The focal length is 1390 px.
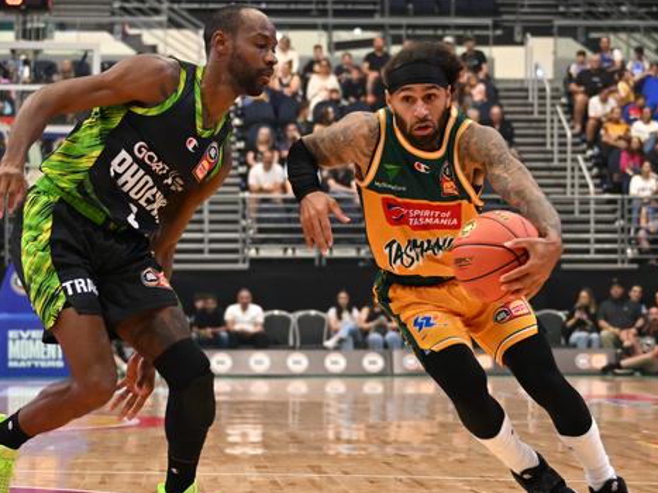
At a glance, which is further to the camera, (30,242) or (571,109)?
(571,109)

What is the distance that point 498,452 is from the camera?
596cm

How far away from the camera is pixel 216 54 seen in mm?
5769

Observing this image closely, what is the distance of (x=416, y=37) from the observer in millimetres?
27963

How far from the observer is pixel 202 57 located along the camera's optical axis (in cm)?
2670

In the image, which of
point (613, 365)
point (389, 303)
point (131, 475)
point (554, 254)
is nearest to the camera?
point (554, 254)

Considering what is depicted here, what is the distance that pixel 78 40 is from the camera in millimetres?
24717

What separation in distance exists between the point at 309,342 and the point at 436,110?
48.6 feet

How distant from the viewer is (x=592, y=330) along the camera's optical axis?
20.6 metres

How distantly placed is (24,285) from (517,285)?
202cm

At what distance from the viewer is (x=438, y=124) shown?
595 cm

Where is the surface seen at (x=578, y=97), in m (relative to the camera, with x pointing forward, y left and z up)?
(25.37, -4.54, 2.71)

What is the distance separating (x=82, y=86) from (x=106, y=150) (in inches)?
11.9

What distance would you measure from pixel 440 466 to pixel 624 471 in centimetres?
106

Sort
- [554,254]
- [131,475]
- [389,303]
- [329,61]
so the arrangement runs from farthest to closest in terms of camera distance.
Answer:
1. [329,61]
2. [131,475]
3. [389,303]
4. [554,254]

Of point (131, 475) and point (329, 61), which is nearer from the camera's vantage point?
point (131, 475)

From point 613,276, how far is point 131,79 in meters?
16.7

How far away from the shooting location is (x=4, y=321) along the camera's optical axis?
19.0m

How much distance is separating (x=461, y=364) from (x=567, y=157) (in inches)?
763

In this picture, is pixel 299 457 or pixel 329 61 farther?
pixel 329 61

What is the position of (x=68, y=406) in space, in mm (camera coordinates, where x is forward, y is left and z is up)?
(5488, 1029, -632)

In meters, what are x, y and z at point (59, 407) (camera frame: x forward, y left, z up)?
(5.50, 1.07, -0.64)

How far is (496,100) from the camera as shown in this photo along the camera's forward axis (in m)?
24.5
